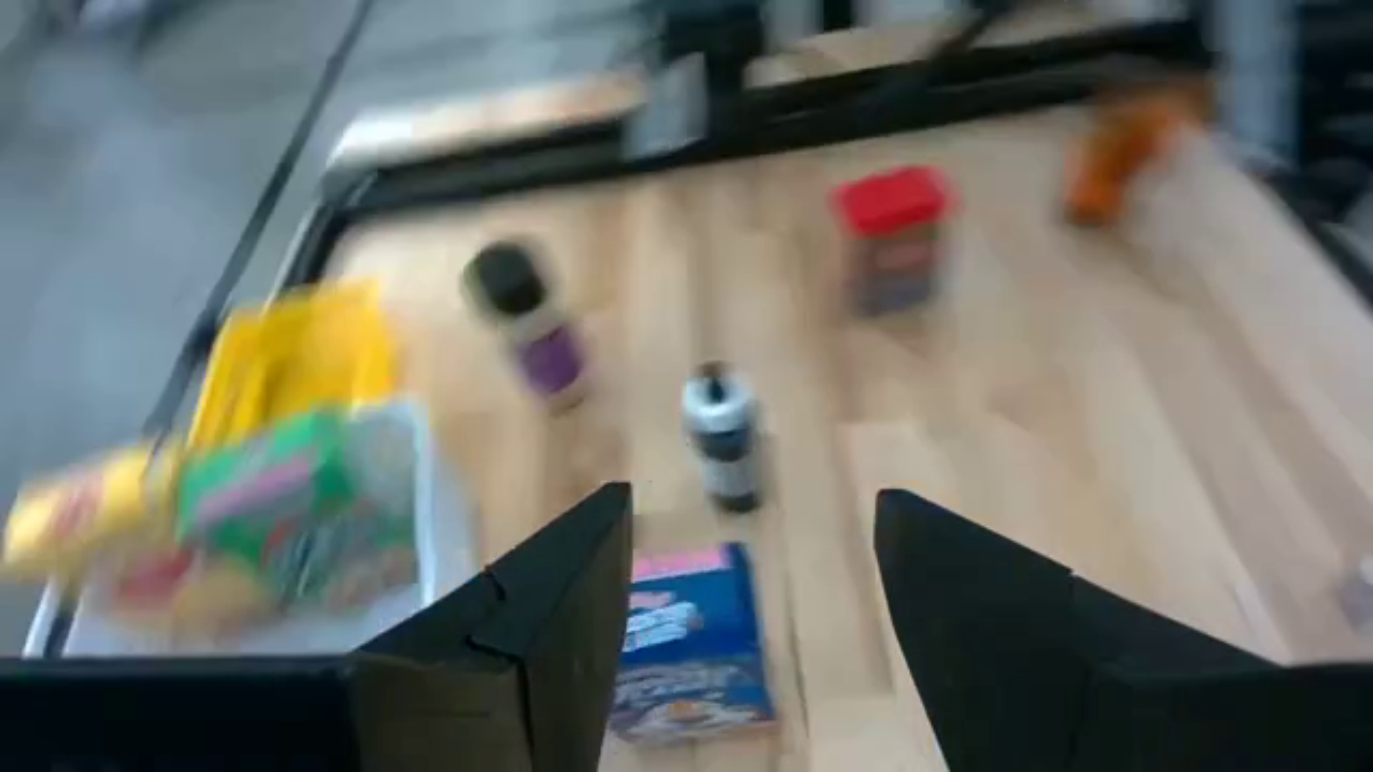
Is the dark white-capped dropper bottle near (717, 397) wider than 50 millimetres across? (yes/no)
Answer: no
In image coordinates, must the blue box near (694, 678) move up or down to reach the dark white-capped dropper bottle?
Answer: up
